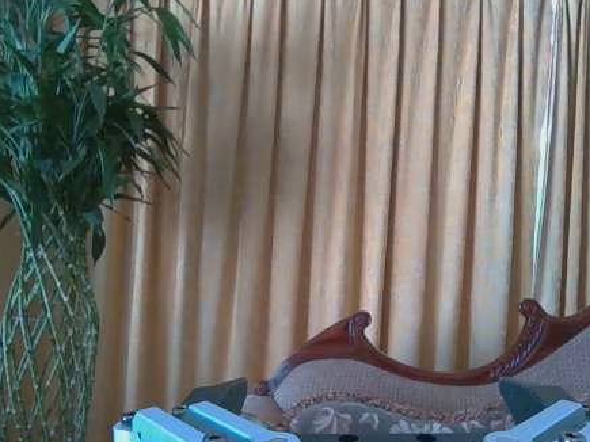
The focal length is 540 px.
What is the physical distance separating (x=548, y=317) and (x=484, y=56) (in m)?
1.206

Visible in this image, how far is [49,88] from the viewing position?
173.0cm

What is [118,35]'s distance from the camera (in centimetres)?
193.5

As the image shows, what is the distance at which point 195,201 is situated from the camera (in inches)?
97.74

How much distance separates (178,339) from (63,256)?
30.74 inches

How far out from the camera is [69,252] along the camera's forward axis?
5.990 feet

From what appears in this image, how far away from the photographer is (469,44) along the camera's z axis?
232.3 centimetres

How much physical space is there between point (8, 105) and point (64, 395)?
3.086ft

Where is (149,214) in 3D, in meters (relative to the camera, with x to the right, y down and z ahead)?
(-0.652, -0.023, 2.507)

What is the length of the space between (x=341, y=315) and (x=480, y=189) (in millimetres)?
814

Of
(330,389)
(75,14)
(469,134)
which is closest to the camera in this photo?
(330,389)

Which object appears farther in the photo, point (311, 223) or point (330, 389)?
point (311, 223)

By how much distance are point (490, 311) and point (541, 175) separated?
2.036ft

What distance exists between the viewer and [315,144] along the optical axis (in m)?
2.414

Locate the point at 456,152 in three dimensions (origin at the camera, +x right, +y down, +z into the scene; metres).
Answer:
(0.699, -0.296, 2.283)

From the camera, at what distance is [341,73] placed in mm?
2414

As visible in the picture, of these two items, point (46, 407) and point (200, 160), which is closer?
point (46, 407)

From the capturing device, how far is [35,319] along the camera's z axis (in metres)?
1.747

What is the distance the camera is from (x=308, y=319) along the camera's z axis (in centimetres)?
237.0

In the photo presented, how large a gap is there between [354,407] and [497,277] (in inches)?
40.28

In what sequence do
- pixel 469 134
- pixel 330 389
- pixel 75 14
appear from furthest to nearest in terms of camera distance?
pixel 469 134 → pixel 75 14 → pixel 330 389

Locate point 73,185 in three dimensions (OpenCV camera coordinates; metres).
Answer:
(-0.698, -0.110, 1.786)

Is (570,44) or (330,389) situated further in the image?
(570,44)
